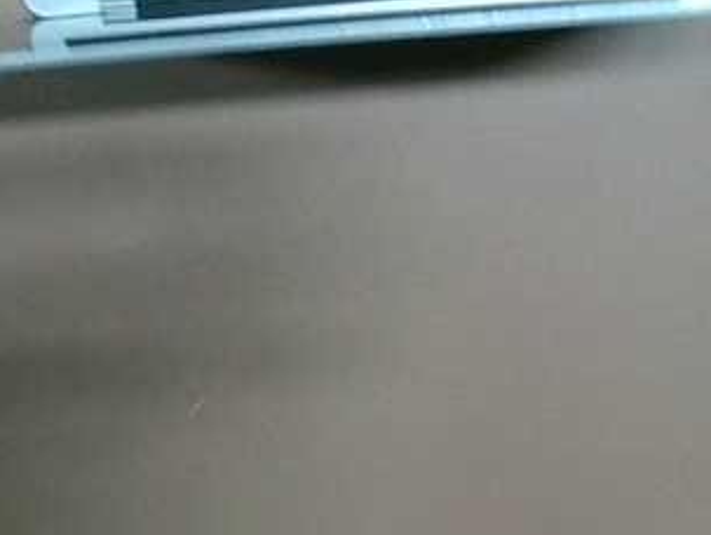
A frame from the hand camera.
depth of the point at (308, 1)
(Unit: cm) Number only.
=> 40.0
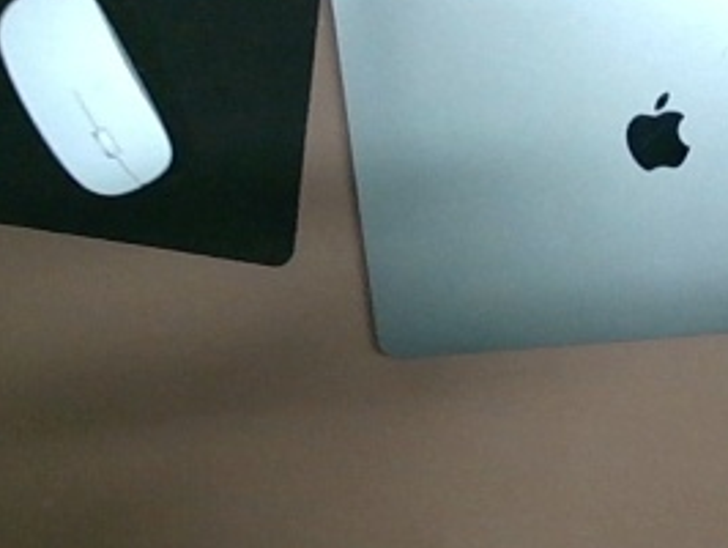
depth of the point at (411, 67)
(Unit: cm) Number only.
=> 52.0
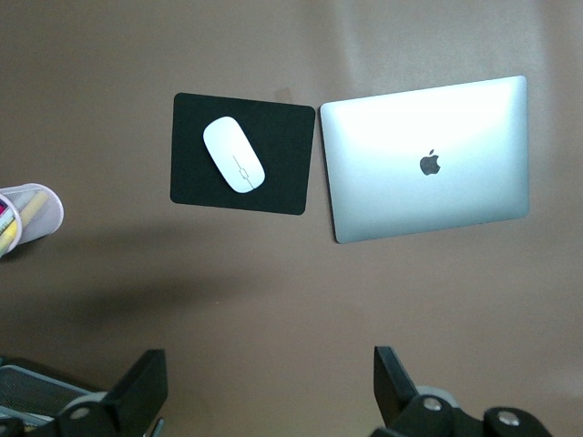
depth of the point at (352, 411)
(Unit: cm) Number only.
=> 61.3
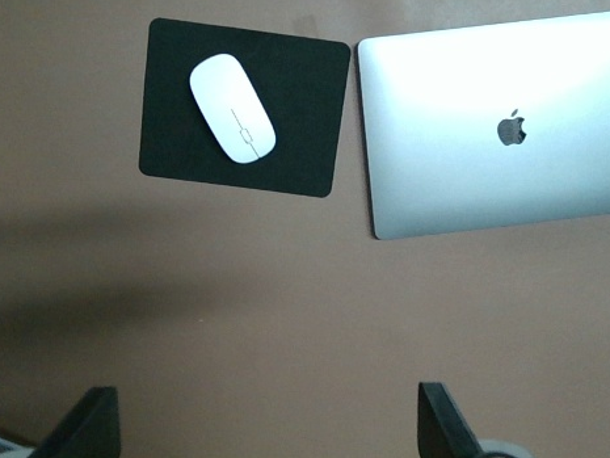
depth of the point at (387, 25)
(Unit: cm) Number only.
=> 50.5
